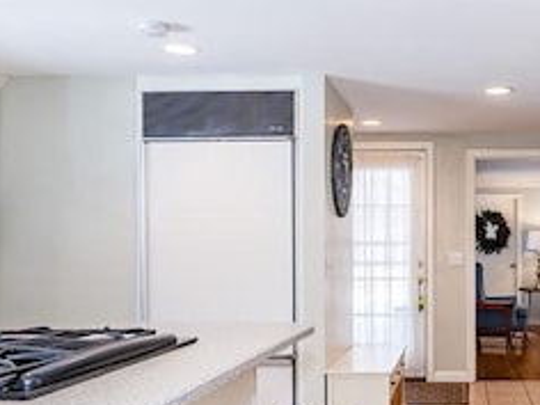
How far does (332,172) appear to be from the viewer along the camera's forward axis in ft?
14.2

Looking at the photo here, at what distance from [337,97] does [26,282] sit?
218cm

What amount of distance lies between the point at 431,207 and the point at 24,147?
3111 millimetres

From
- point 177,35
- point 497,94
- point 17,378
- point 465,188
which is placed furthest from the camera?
point 465,188

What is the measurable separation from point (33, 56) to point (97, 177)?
2.51ft

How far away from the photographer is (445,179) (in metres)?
5.99

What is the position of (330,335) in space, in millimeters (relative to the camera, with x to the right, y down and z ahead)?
(389, 821, 4288)

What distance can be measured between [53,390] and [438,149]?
504cm

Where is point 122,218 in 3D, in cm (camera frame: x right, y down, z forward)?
(-82, 11, 447)

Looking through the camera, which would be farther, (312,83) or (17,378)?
(312,83)

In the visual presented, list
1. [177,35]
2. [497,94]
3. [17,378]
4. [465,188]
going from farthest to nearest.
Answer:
1. [465,188]
2. [497,94]
3. [177,35]
4. [17,378]

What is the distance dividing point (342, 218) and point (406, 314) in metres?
1.73

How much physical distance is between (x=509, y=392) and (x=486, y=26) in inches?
136

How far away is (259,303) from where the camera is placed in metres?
4.17

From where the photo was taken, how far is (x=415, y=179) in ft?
19.9

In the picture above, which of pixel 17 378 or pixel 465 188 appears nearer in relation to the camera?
pixel 17 378

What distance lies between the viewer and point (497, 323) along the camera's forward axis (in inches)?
293

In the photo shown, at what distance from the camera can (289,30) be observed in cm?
337

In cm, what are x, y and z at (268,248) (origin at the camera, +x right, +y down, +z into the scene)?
(2, 27, 419)

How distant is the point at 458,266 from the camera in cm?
590

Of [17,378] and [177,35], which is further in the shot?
[177,35]

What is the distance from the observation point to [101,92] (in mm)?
4544

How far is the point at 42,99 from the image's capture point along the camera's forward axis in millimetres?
4626
